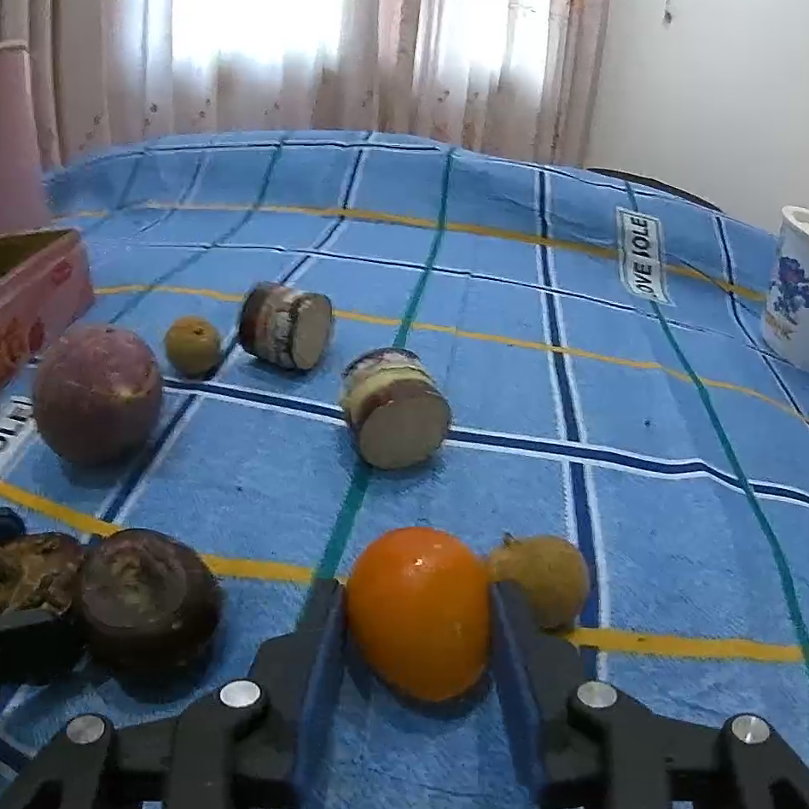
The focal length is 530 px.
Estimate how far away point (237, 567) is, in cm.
14.1
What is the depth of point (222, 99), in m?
0.997
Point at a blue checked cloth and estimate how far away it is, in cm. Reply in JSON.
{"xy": [782, 539], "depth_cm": 15.9}
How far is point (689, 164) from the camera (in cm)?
184.4
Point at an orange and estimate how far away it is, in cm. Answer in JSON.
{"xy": [417, 612], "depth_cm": 10.7}
